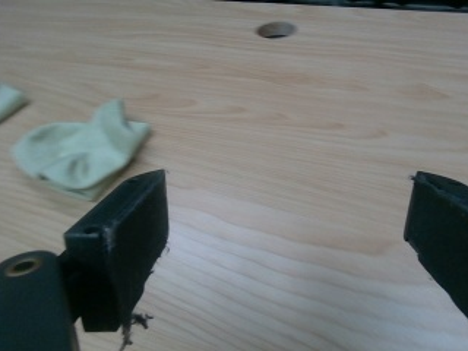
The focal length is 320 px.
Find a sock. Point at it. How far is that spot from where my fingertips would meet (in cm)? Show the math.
Where the fingertips would meet: at (280, 193), depth ≈ 11.2 cm
Sock: at (82, 155), depth ≈ 23.5 cm
Forward = object depth − fingertip depth = 23.5 − 11.2 = 12.3 cm
Right of the fingertips ≈ -13.7 cm
Down from the fingertips ≈ -2.1 cm
Total distance = √(forward² + right² + down²) = √(12.3² + (-13.7)² + (-2.1)²) = 18.5 cm
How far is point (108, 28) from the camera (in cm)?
43.8
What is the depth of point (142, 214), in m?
0.078
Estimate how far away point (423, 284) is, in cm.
16.6
